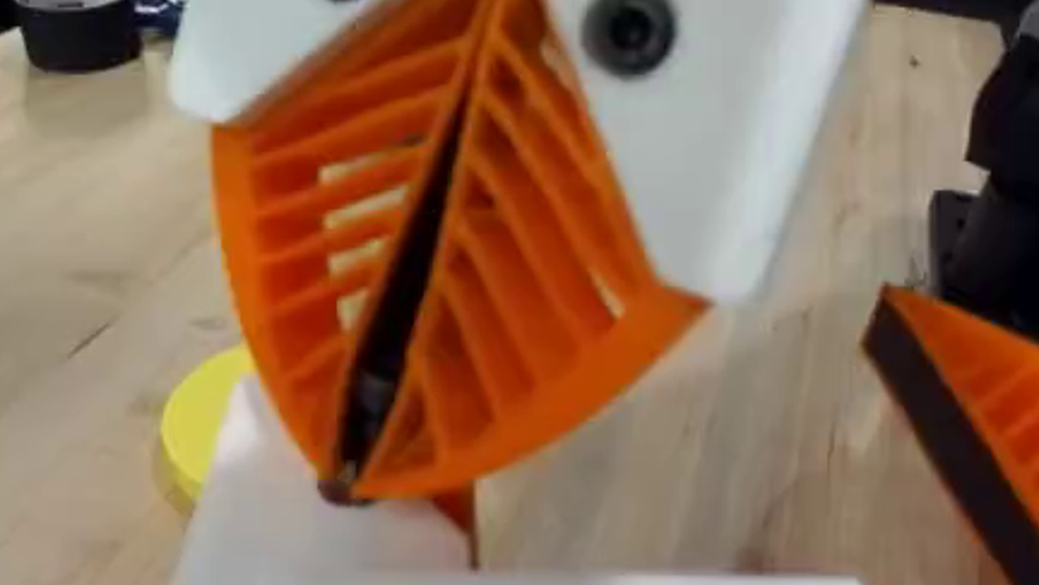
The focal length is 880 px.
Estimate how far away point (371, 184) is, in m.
0.140
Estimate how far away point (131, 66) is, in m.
0.677
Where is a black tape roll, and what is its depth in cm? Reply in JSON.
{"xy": [73, 3], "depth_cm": 66.2}
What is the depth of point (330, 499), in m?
0.157
